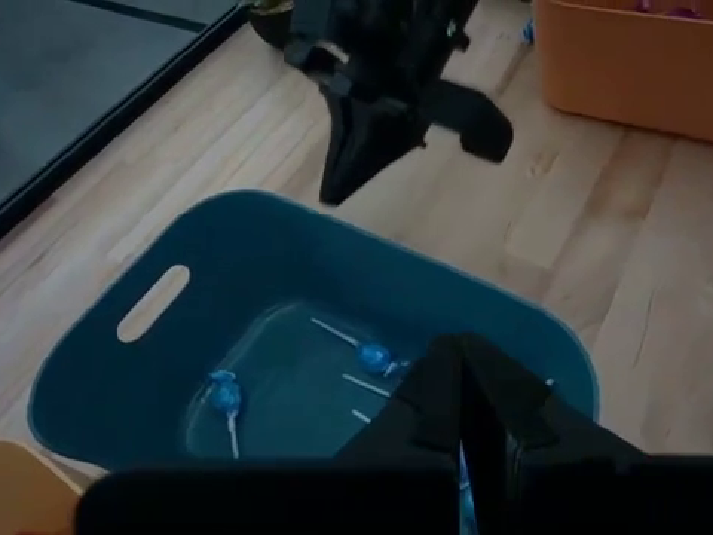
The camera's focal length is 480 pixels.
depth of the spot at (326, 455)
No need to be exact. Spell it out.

thirty-four centimetres

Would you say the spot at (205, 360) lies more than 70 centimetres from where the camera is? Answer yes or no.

no

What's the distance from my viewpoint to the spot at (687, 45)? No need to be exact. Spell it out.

thirty-three centimetres

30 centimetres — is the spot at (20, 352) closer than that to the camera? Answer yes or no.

no

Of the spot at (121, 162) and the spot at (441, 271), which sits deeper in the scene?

the spot at (121, 162)

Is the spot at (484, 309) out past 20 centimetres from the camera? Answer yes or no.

yes

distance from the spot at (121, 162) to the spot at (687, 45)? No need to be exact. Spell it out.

fifty-seven centimetres

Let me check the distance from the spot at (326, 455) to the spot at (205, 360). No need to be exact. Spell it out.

twelve centimetres

